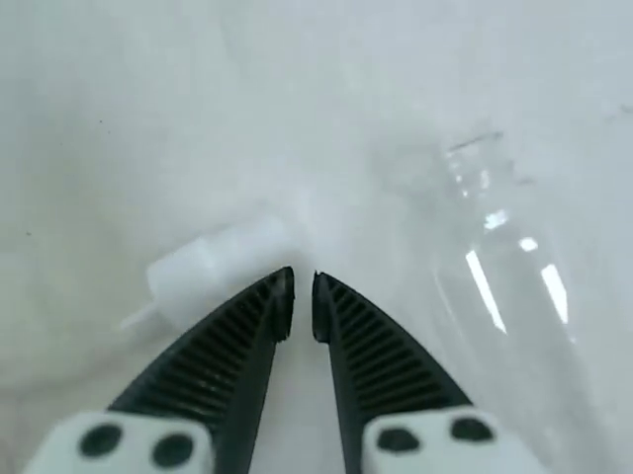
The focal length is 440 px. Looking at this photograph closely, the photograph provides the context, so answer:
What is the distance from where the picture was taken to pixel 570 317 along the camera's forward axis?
0.142 metres

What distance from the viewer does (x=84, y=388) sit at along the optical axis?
0.153 metres

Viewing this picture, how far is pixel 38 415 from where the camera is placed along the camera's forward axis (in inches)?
6.06

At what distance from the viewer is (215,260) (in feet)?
0.479

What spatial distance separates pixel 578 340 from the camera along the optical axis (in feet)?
0.465

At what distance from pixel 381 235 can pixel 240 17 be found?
0.269 ft

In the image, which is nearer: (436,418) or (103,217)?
(436,418)

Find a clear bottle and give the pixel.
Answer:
[499,267]

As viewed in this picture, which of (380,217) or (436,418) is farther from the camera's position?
(380,217)

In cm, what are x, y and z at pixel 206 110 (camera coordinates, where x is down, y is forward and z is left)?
(-4.0, 14.0, 3.7)

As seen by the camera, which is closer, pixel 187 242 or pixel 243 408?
pixel 243 408

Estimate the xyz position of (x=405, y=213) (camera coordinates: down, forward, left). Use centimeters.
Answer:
(-0.8, 14.7, -2.6)

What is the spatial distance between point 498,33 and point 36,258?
16.6 centimetres

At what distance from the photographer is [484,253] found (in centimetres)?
14.4

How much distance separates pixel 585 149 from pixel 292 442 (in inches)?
5.20

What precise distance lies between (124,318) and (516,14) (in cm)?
15.9

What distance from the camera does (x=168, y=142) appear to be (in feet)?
0.464

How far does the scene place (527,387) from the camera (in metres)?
0.147
